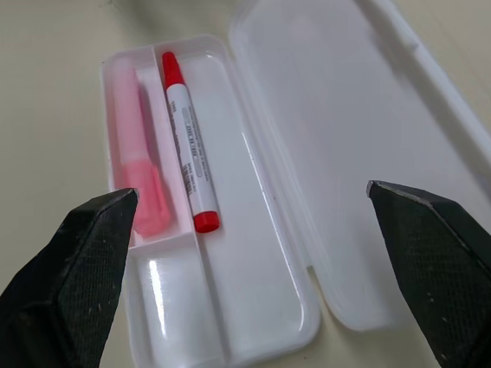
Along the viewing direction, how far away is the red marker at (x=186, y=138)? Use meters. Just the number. 0.209
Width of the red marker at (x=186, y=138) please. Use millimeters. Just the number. 15
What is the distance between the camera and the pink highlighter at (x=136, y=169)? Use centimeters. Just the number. 19.3
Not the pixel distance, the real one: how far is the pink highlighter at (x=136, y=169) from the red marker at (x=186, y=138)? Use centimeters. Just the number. 3.6
